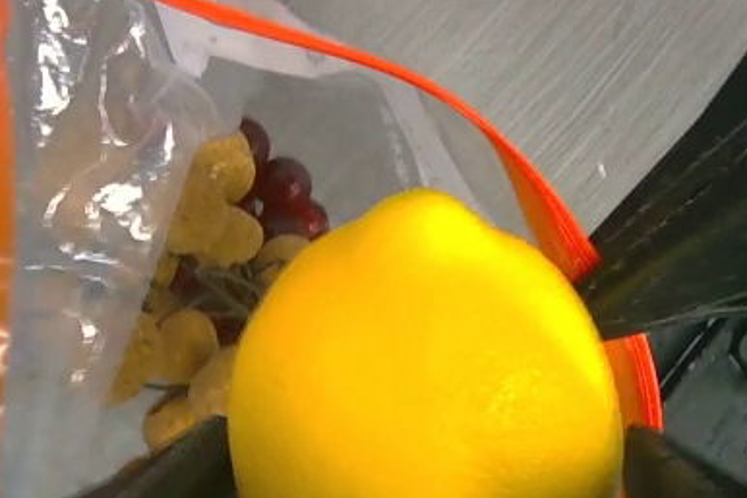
Input: I want to know how far the yellow food seen at (424, 417) is from the camera. In inches, please. No need to be exact.
Output: Depth: 5in.
